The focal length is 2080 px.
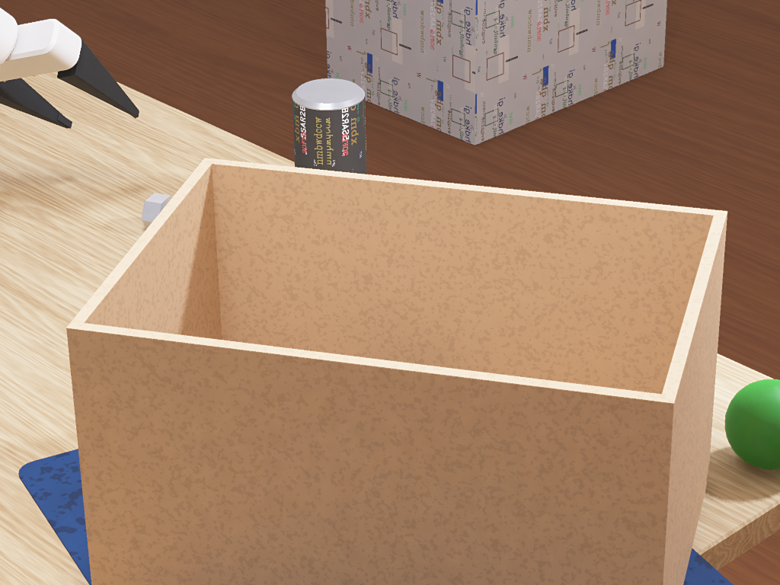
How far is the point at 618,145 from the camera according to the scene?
3.698 metres

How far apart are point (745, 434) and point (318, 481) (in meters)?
0.373

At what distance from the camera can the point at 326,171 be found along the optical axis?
149.8 cm

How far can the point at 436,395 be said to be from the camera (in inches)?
49.33

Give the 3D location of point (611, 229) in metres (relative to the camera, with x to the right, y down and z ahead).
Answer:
(0.154, -0.044, 1.454)

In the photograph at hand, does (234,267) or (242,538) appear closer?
(242,538)

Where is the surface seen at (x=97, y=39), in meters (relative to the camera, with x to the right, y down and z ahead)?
(-0.586, -0.506, 4.179)

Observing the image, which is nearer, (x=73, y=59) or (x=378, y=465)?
(x=378, y=465)

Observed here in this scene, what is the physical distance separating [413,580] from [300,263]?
0.997 feet

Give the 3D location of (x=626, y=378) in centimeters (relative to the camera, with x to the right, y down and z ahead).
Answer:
(17.1, 6.2, 150.6)

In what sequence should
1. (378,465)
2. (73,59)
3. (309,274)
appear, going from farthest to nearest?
(73,59) → (309,274) → (378,465)

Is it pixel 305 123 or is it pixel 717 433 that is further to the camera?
pixel 305 123

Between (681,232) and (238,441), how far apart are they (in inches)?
13.86

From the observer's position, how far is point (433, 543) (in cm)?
130.5

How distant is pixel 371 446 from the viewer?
128.3cm

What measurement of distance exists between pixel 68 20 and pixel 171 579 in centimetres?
303.9

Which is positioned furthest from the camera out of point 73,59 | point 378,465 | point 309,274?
point 73,59

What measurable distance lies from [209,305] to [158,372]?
0.813 ft

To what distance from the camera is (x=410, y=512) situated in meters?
1.298

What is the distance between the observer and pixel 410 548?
1311 mm

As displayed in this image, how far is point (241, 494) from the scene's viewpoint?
132.6 cm

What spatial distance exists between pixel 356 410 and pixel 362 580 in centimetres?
12.7

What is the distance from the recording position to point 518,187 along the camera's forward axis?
3.554m
